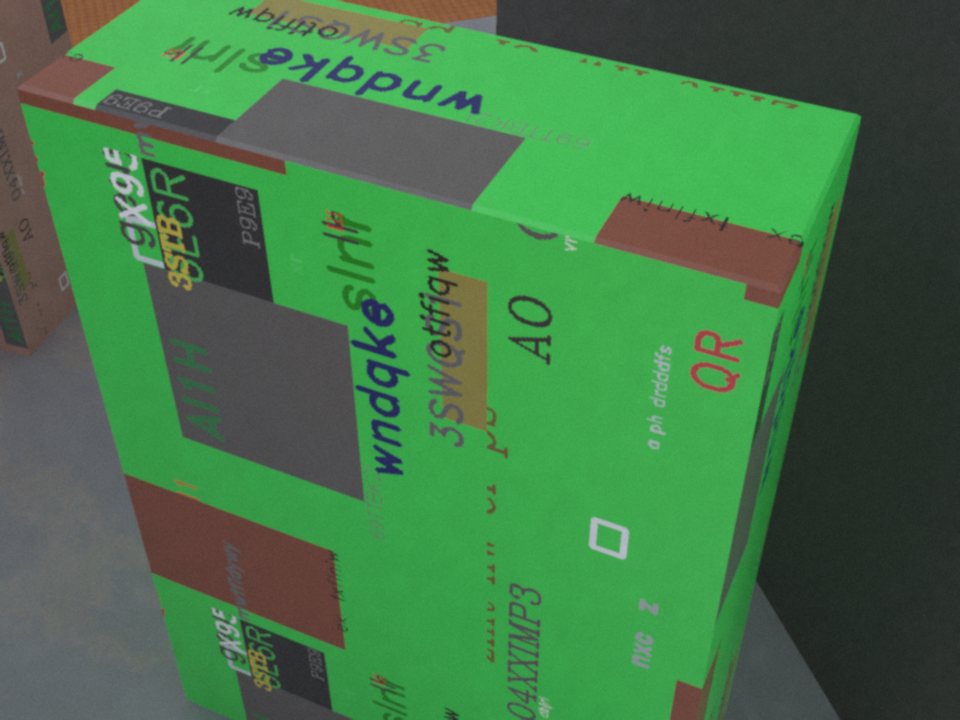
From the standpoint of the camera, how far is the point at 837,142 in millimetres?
227

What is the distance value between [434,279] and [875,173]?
0.13 meters

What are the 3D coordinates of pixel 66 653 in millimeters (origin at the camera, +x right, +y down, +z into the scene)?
(-128, 91, 395)

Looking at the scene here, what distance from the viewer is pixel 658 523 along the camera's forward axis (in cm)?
24.2

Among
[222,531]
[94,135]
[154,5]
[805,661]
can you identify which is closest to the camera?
[94,135]

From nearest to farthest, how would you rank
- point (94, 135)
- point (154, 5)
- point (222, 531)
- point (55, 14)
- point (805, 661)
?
point (94, 135)
point (154, 5)
point (222, 531)
point (805, 661)
point (55, 14)

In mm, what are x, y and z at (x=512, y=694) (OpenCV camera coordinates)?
(8, 79, 302)

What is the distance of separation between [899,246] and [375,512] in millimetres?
135

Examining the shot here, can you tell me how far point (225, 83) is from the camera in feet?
0.80

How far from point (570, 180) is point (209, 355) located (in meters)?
0.09

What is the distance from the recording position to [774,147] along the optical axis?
0.740ft

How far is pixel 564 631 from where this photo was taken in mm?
277

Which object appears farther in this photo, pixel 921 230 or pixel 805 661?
pixel 805 661

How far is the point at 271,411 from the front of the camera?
27.3 cm

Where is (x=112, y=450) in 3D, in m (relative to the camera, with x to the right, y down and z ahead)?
(-0.132, 0.033, 0.459)

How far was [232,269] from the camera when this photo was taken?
0.25 meters

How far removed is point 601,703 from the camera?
0.946ft

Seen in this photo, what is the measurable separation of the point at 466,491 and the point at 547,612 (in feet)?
0.12

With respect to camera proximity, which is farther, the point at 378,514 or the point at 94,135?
the point at 378,514

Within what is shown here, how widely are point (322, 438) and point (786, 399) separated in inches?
3.81

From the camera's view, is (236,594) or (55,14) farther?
(55,14)

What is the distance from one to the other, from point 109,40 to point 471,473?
113mm

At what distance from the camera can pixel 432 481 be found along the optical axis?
0.26m
